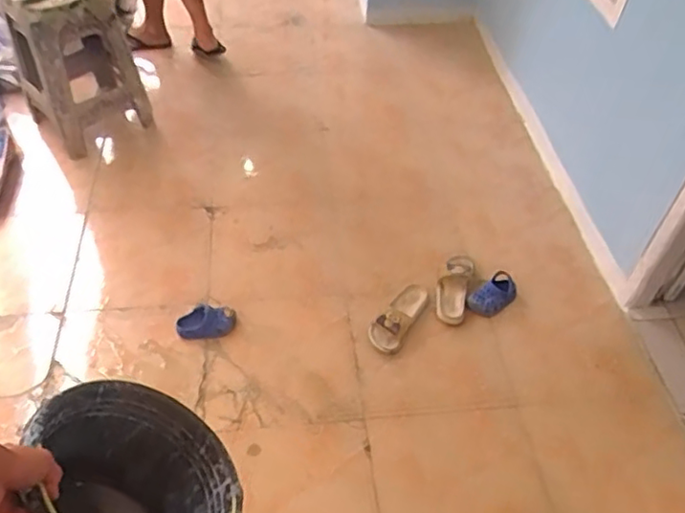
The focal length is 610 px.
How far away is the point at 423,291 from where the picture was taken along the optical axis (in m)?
1.807

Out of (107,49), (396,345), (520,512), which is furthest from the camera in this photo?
(107,49)

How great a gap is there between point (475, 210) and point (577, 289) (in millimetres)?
426

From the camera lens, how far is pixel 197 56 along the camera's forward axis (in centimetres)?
269.5

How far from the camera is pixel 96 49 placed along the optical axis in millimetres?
2414

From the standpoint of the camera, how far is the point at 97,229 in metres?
2.072

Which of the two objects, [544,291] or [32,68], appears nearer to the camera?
[544,291]

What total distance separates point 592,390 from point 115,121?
6.479 feet

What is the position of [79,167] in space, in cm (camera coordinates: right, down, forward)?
(-94.7, -32.3, 221.5)

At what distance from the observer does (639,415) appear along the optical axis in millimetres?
1531

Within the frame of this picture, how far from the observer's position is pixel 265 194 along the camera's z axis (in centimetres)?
214.8

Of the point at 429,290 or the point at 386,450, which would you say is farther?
the point at 429,290

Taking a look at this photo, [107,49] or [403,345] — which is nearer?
[403,345]

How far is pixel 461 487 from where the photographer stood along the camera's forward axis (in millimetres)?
1440

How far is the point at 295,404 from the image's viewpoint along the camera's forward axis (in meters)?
1.576

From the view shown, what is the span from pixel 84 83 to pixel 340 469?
1892 mm

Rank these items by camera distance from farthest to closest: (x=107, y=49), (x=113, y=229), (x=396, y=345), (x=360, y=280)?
1. (x=107, y=49)
2. (x=113, y=229)
3. (x=360, y=280)
4. (x=396, y=345)

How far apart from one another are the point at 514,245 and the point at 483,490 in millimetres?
799

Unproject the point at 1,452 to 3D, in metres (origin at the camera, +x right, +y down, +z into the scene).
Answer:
(-0.334, 0.192, 0.602)

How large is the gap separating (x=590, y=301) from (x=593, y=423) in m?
0.392

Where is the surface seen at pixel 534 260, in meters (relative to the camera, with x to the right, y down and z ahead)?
(0.589, 0.013, 1.884)

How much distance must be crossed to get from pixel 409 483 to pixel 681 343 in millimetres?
861

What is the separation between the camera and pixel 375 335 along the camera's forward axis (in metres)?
1.709
